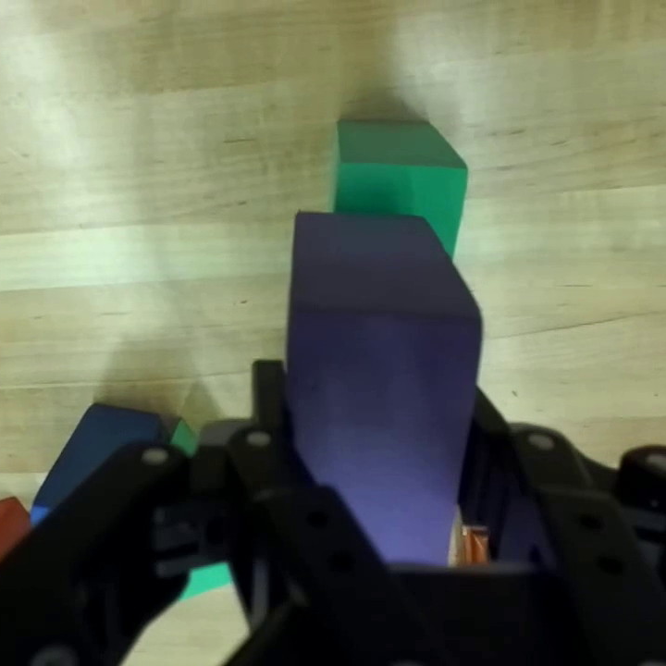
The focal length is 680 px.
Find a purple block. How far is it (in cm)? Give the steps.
Position in the image: (383, 320)
Edge pixels: (287, 384), (474, 393)
Size in pixels = sqrt((474 - 287)**2 + (393 - 384)**2) = 187 px
True size ~ 3.7 cm
Distance from the camera = focal length * true size / size in pixels = 680 * 3.7 / 187 = 13.5 cm
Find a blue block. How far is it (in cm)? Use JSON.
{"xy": [112, 426], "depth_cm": 31.9}
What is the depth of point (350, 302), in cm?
13.4
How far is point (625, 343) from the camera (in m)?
0.29
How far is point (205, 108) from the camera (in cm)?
26.7
